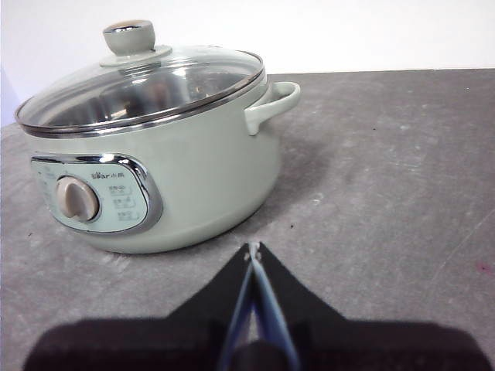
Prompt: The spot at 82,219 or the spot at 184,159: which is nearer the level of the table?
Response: the spot at 82,219

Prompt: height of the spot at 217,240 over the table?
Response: about 0 millimeters

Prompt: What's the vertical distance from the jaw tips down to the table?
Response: about 128 millimeters

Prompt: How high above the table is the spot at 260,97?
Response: about 119 millimeters

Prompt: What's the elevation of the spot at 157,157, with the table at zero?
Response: about 109 millimeters

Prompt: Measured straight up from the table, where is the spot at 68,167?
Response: about 112 millimeters

